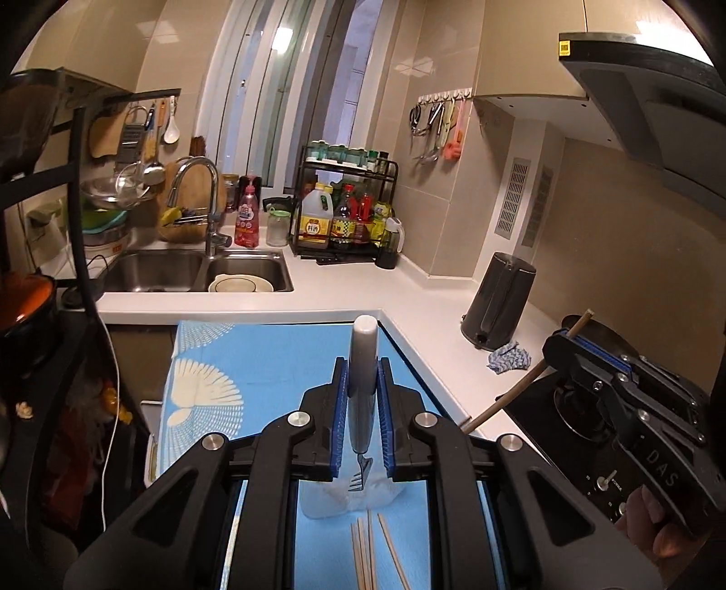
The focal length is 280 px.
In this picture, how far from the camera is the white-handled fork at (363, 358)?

Approximately 10.2 cm.

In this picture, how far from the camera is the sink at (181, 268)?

Approximately 89.8 cm.

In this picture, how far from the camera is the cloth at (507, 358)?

Approximately 63.7 cm.

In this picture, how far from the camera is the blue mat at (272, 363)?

Approximately 56.4 cm.

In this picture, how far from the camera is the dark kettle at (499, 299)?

Approximately 61.5 cm.

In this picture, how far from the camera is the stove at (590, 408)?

Approximately 44.1 cm.

